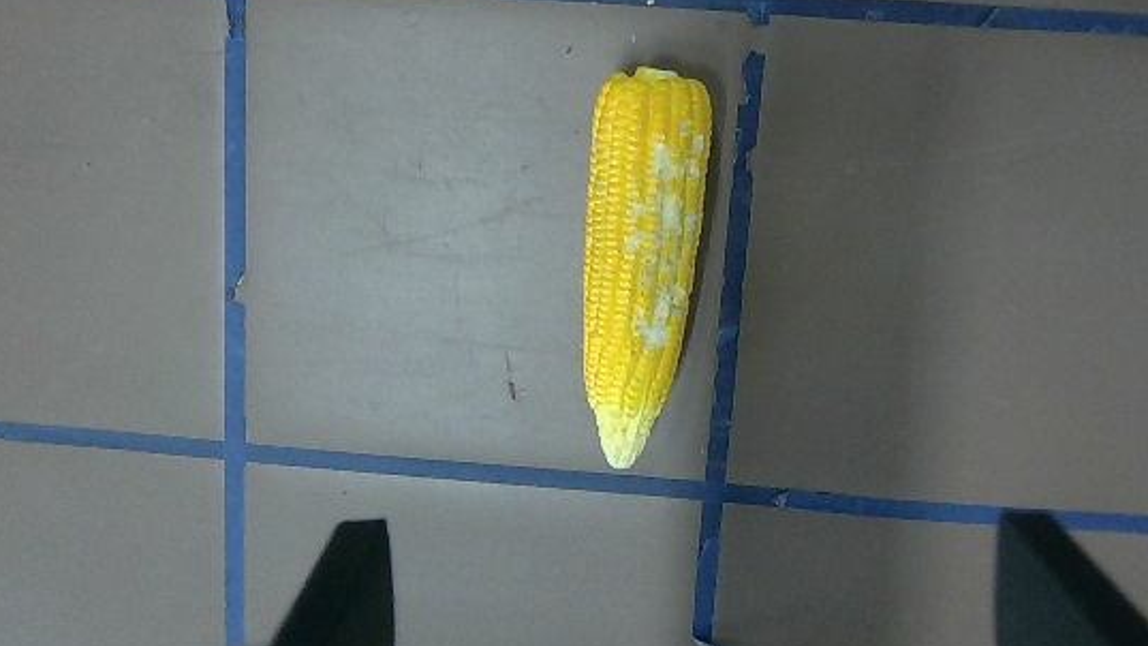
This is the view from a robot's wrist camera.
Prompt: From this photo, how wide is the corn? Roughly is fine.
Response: around 2 inches

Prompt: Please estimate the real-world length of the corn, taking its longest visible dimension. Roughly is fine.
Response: around 7 inches

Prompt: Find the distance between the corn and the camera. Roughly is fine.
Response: around 16 inches

